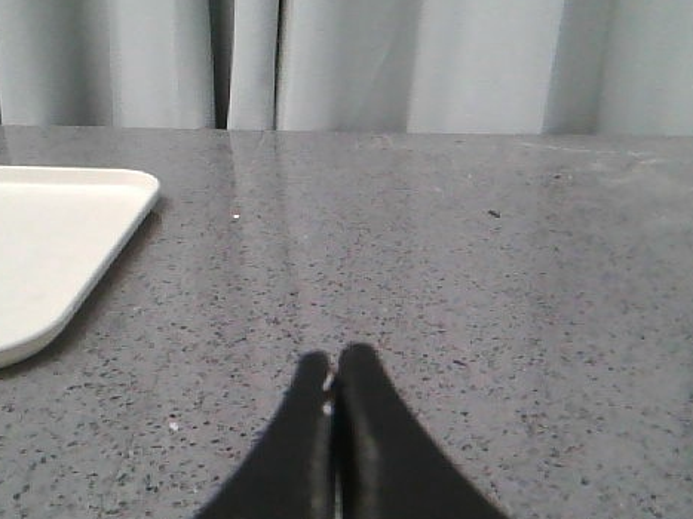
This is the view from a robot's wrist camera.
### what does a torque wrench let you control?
how tightly a fastener is turned

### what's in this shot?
A speckled grey tabletop with part of a pale, round-cornered flat item on the left, a light vertically folded backdrop behind, and dark blurry gripper tips at the bottom.

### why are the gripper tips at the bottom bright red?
They aren't, they're dark grey to black.

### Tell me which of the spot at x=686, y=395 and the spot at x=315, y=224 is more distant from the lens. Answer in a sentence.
That's the spot at x=315, y=224.

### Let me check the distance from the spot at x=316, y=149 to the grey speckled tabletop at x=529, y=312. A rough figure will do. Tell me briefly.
Just about 28 centimetres.

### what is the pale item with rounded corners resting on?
It's sitting on the speckled tabletop.

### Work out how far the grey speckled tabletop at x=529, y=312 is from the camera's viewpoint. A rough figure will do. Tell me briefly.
Roughly 35 centimetres.

